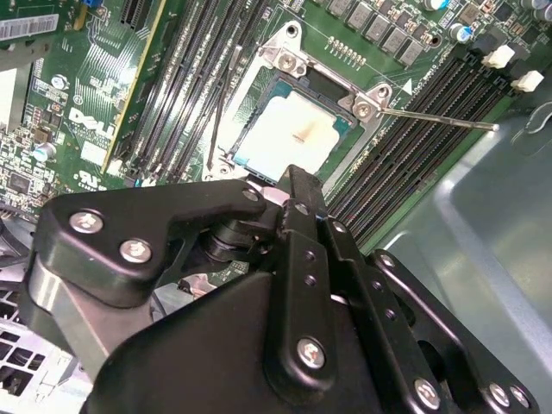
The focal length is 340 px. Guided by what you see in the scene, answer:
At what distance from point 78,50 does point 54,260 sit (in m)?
0.15

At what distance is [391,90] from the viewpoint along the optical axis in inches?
6.98

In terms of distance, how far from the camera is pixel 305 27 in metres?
0.16

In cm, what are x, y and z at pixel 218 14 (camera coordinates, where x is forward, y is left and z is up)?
(16.1, 2.7, 9.1)

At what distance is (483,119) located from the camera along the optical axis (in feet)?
0.60

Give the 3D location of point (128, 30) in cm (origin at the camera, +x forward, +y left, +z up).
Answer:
(16.7, 7.2, 8.6)

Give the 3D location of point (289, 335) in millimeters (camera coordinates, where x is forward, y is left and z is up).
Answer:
(63, -3, -24)

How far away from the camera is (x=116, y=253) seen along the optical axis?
65 millimetres

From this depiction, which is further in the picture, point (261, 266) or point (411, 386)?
point (261, 266)

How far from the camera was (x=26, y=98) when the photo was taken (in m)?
0.19

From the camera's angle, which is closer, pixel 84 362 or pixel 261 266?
pixel 84 362

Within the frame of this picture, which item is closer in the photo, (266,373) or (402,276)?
(266,373)

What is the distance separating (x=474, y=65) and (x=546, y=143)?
5.0 cm

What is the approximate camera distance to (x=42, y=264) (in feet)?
0.22

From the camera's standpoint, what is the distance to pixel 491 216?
169 millimetres

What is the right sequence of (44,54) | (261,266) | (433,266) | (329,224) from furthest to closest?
(433,266) → (44,54) → (329,224) → (261,266)

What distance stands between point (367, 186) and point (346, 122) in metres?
0.04

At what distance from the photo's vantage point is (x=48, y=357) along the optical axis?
0.23m

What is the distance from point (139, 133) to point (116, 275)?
0.479 feet

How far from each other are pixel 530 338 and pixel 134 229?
0.14 meters

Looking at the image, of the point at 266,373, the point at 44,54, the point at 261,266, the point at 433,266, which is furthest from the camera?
the point at 433,266

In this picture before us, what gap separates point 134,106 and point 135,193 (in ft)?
0.32

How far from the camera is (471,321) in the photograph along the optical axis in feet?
0.49
